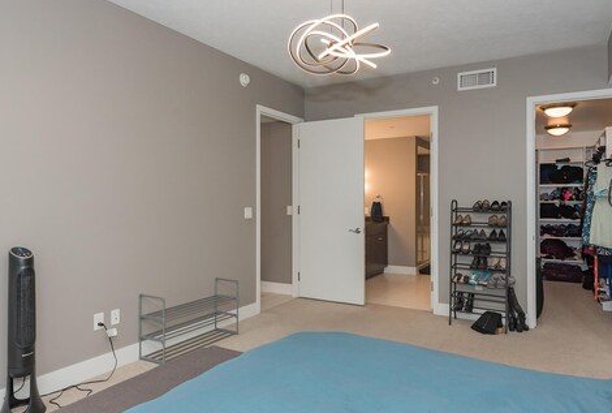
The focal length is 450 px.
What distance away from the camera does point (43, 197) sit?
2.87 m

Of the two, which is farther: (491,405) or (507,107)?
(507,107)

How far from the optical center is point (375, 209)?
7.96 m

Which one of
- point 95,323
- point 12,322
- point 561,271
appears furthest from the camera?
point 561,271

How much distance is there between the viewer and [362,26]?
12.6ft

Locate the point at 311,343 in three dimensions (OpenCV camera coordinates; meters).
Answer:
(0.03, 0.61, 2.00)

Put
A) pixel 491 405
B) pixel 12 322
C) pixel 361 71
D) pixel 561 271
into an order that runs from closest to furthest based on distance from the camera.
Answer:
pixel 491 405 < pixel 12 322 < pixel 361 71 < pixel 561 271

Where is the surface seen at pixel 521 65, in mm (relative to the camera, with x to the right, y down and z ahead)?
(2198, -1436, 4556)

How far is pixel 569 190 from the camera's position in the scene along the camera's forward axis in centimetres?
737

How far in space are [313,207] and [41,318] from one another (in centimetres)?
332

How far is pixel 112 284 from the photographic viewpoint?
334cm

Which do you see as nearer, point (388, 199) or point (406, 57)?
point (406, 57)

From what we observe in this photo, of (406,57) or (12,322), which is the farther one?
(406,57)

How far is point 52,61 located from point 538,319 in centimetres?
497

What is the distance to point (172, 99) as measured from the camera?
382 cm

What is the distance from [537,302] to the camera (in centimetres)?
462

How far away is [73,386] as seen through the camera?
3.03 metres

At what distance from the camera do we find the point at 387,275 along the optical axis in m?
7.71

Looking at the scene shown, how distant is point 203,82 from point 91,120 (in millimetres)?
1261

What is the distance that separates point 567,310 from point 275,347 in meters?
4.53

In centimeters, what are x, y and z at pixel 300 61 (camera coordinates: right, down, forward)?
(-4, -88, 272)

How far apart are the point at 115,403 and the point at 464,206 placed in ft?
13.2

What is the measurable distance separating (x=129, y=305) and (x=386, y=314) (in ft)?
8.93
